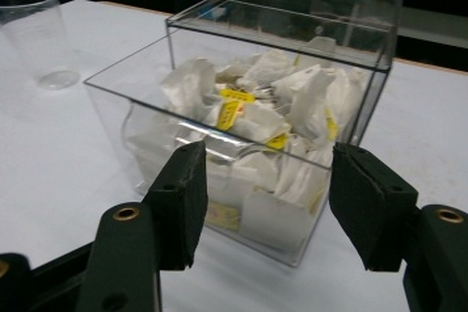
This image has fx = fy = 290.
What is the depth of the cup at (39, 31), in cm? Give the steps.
Physical size ≈ 5.7 cm
Endpoints: (15, 49), (60, 17)
Size in the image = √((60 - 15)² + (49 - 17)²) = 55 px
Distance from the camera = focal length × physical size / size in the image = 290 × 5.7 / 55 = 30.1 cm
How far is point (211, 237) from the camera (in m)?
0.206
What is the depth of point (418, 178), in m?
0.251
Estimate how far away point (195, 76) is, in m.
0.191
